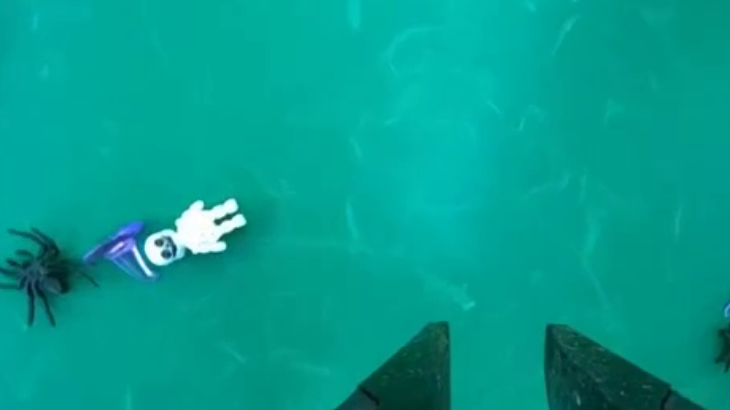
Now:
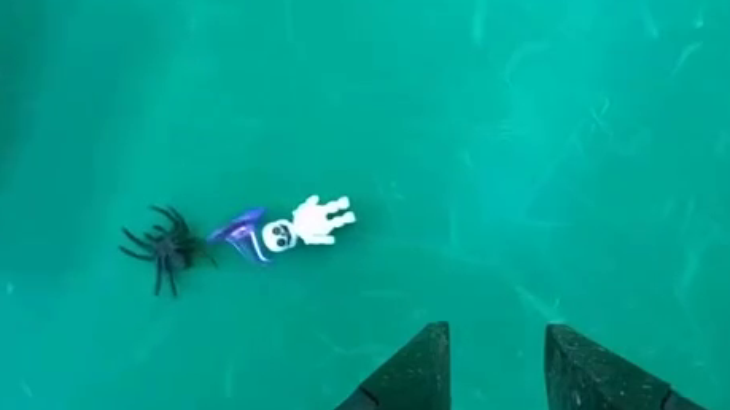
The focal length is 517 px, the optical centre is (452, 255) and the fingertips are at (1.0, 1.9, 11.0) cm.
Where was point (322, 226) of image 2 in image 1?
[210, 233]
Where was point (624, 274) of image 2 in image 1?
[529, 251]
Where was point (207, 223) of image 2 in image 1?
[81, 242]
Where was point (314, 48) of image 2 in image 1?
[177, 45]
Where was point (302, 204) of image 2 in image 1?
[185, 212]
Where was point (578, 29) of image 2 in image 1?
[458, 9]
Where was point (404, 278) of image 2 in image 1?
[306, 279]
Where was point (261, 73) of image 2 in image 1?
[121, 76]
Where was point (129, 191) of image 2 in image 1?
out of view
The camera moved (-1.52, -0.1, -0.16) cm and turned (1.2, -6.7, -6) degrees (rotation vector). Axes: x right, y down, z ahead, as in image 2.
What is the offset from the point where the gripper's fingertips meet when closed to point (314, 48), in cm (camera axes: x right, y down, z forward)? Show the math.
Match in image 1: (177, 45)
Lens distortion: small
Corrected for the turn = (177, 45) rotated by (-1.2, 6.7, 6) degrees = (273, 45)
Disparity in x = 273 - 314 = -41 px
Pixels from centre = 273 - 452 = -179 px
Depth = (focal length * move right - pixels from centre * move ahead) / disparity = (517 * (-1.52) - (-179) * (-0.16)) / (-41) = (-785.84 - 28.64) / (-41) = -814.48 / (-41) = 19.9 cm
Right of the camera ≈ -5.4 cm
Down from the camera ≈ -8.1 cm
Offset = (right, down, depth) - fingertips = (-5.4, -8.1, 19.9) - (1.0, 1.9, 11.0) = (-6.4, -10.0, 8.9) cm
Would the fingertips close on that exact spot? no
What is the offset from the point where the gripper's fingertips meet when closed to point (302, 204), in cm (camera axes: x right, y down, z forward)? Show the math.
Match in image 1: (185, 212)
Lens distortion: small
Corrected for the turn = (185, 212) rotated by (-1.2, 6.7, 6) degrees = (263, 202)
Disparity in x = 263 - 302 = -39 px
Pixels from centre = 263 - 452 = -189 px
Depth = (focal length * move right - pixels from centre * move ahead) / disparity = (517 * (-1.52) - (-189) * (-0.16)) / (-39) = (-785.84 - 30.24) / (-39) = -816.08 / (-39) = 20.9 cm
Right of the camera = (x - centre x) * depth / focal length = (302 - 452) * 20.9 / 517 = -6.1 cm
Down from the camera = (y - centre y) * depth / focal length = (204 - 255) * 20.9 / 517 = -2.1 cm
Offset = (right, down, depth) - fingertips = (-6.1, -2.1, 20.9) - (1.0, 1.9, 11.0) = (-7.1, -4.0, 9.9) cm
Would the fingertips close on that exact spot? no
